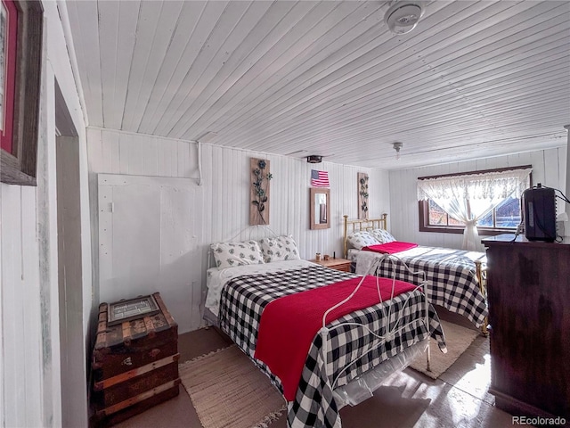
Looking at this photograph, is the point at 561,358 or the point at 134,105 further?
the point at 134,105

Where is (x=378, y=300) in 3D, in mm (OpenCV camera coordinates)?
(753, 696, 2061)

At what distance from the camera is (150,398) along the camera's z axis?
1960 millimetres

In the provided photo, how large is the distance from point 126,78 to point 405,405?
121 inches

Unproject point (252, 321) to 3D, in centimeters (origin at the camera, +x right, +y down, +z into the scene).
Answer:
(-27, 90, 215)

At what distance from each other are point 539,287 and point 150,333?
2.78 metres

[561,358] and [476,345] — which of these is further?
[476,345]

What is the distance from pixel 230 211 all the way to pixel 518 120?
10.9 ft

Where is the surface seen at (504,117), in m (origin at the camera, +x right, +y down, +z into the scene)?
(2.08, -0.92, 2.44)

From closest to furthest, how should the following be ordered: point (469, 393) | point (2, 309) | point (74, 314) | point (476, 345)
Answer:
point (2, 309), point (74, 314), point (469, 393), point (476, 345)

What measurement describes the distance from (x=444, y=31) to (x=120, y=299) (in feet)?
11.2

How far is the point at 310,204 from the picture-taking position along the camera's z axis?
14.4ft

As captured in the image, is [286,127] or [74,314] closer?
[74,314]

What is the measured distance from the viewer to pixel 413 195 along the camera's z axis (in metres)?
5.35

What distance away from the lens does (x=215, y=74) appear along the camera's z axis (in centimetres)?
165

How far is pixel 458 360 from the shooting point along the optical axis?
2506mm

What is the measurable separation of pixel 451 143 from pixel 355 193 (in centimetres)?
195

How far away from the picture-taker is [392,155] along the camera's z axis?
13.4 ft

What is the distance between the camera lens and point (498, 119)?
2.49 m

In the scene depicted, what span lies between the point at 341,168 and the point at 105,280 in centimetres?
399

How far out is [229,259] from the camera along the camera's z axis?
125 inches

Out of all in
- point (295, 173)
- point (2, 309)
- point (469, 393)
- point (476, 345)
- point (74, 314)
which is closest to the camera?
point (2, 309)

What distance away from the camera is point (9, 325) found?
53 cm
